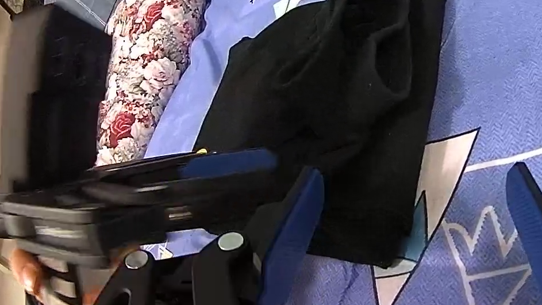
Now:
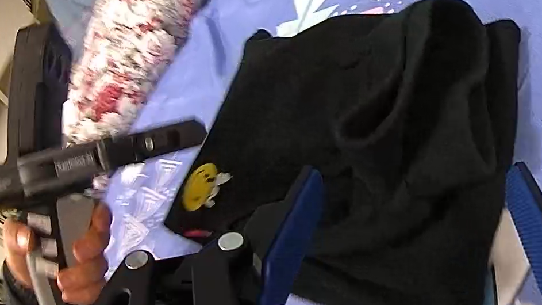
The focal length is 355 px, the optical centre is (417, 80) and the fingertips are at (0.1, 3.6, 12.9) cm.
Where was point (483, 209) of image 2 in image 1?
[408, 144]
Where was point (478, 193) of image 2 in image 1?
[400, 130]
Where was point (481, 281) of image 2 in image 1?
[412, 207]
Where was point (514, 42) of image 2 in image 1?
[439, 2]
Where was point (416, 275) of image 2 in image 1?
[357, 211]
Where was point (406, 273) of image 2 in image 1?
[349, 210]
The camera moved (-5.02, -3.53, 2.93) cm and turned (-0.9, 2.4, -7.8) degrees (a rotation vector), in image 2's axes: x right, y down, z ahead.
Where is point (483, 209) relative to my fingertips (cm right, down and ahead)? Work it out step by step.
Match in image 1: (408, 144)
Lens distortion: small
With the camera's turn undone = (408, 144) rotated by (0.9, -2.4, 7.8) degrees = (385, 136)
Shift in x = 385 - 483 = -98 px
Pixels from centre = 385 - 417 = -32 px
Depth = (focal length * move right - pixels from centre * move ahead) / shift = (355 * (-5.02) - (-32) * 2.93) / (-98) = (-1782.1 - (-93.76)) / (-98) = -1688.34 / (-98) = 17.2 cm
Right of the camera: about 3.4 cm
Down from the camera: about 6.6 cm
Offset = (right, down, depth) - fingertips = (3.4, 6.6, 17.2) - (0.1, 3.6, 12.9) = (3.3, 3.0, 4.3) cm
Between the fingers? no
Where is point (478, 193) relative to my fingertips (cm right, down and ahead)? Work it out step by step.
Match in image 1: (400, 130)
Lens distortion: small
With the camera's turn undone = (400, 130) rotated by (0.9, -2.4, 7.8) degrees = (379, 121)
Shift in x = 379 - 478 = -99 px
Pixels from centre = 379 - 417 = -38 px
Depth = (focal length * move right - pixels from centre * move ahead) / shift = (355 * (-5.02) - (-38) * 2.93) / (-99) = (-1782.1 - (-111.34)) / (-99) = -1670.76 / (-99) = 16.9 cm
Right of the camera: about 3.0 cm
Down from the camera: about 5.6 cm
Offset = (right, down, depth) - fingertips = (3.0, 5.6, 16.9) - (0.1, 3.6, 12.9) = (2.9, 2.0, 4.0) cm
Between the fingers? no
